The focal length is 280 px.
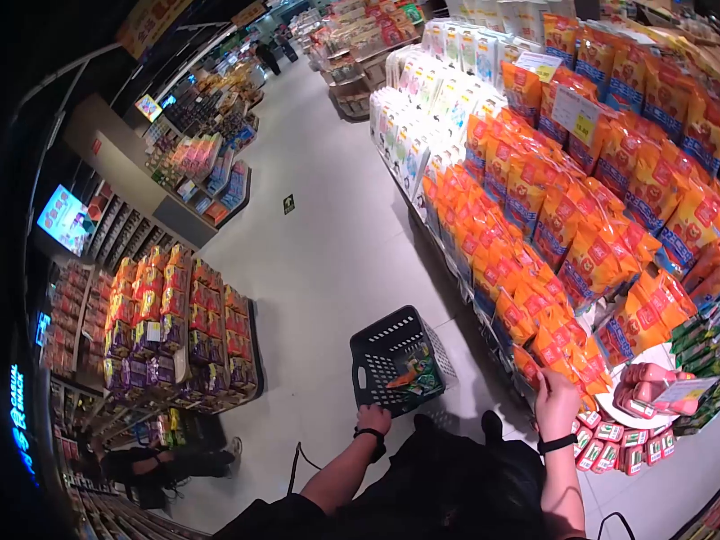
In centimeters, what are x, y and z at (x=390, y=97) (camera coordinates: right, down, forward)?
(12.2, -86.8, 119.4)

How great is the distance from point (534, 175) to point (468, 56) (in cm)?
65.4

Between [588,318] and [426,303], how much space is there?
1307 millimetres

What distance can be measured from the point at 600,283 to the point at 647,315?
13.3 cm

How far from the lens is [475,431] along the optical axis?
4.263ft

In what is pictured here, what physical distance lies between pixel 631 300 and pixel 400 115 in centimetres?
112.1

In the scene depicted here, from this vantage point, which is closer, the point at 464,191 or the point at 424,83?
the point at 464,191

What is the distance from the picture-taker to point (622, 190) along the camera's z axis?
0.386 metres

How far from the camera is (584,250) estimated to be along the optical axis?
0.439 meters

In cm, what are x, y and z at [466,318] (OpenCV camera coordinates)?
(64.8, 29.8, 159.6)

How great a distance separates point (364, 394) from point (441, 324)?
29.77 inches

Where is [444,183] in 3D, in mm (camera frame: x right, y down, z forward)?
(266, -283, 838)

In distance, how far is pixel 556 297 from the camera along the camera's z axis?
0.546 meters

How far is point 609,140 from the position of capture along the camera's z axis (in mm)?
354

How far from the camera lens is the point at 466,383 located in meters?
1.426

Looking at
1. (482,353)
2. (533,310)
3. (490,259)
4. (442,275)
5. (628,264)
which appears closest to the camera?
(628,264)

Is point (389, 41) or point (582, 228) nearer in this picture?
point (582, 228)

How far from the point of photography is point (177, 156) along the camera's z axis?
2741 mm

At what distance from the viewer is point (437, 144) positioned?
92.3 centimetres

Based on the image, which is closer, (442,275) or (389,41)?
(442,275)

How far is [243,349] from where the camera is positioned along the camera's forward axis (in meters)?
1.990

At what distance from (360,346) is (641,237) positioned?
1.264m

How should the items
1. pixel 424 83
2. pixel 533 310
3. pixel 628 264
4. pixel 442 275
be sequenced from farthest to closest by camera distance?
1. pixel 442 275
2. pixel 424 83
3. pixel 533 310
4. pixel 628 264
